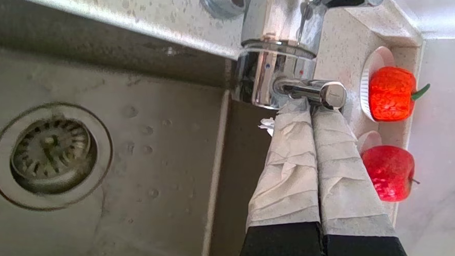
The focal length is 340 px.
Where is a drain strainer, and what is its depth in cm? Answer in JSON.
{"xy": [51, 156], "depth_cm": 37.9}
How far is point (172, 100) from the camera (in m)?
0.50
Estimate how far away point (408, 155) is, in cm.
46.3
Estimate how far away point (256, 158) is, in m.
0.53
